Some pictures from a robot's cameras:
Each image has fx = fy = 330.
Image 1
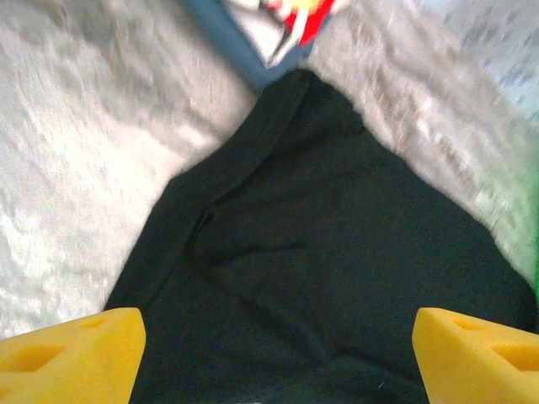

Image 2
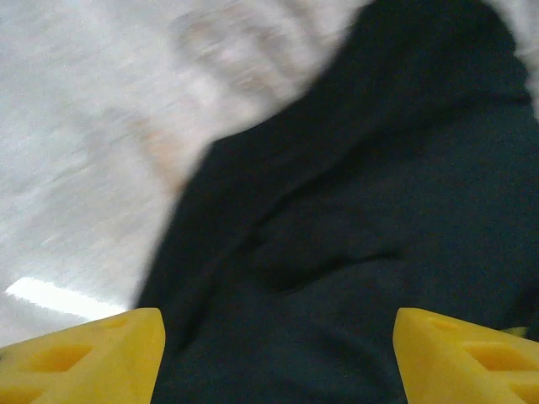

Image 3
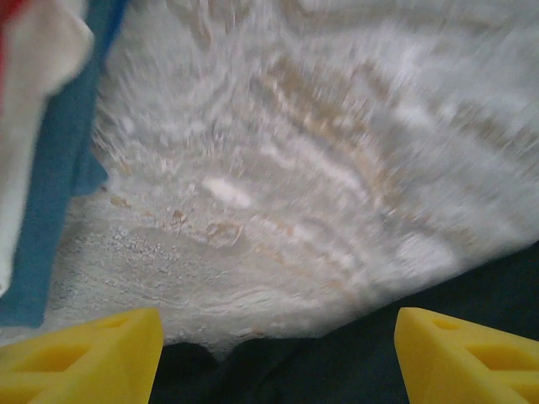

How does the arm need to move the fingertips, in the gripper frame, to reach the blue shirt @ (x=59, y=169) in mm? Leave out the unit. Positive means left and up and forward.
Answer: [100, 21, 72]
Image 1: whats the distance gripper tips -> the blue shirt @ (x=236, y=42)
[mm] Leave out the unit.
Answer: 282
